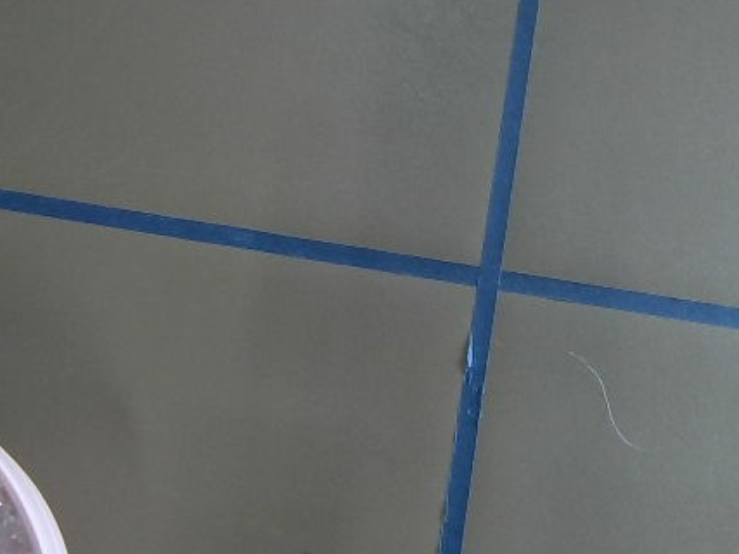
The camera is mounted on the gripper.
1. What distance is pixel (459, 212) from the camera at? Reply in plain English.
Measured from the camera, pixel (459, 212) is 15.4 inches away.
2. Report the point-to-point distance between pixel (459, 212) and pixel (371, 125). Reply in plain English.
The direct distance between pixel (459, 212) and pixel (371, 125) works out to 2.5 inches.
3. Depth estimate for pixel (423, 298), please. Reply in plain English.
In camera coordinates, pixel (423, 298) has a depth of 15.1 inches.
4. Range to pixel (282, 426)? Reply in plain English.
Pixel (282, 426) has a depth from the camera of 14.6 inches.
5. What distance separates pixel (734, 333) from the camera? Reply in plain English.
Along the camera's viewing axis, pixel (734, 333) is 14.9 inches out.
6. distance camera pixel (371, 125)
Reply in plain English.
The picture puts pixel (371, 125) at a depth of 15.8 inches.
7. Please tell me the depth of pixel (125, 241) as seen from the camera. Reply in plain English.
Looking through the camera, pixel (125, 241) is about 15.3 inches away.
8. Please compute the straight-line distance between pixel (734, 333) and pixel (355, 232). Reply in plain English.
The distance separating pixel (734, 333) and pixel (355, 232) is roughly 7.3 inches.
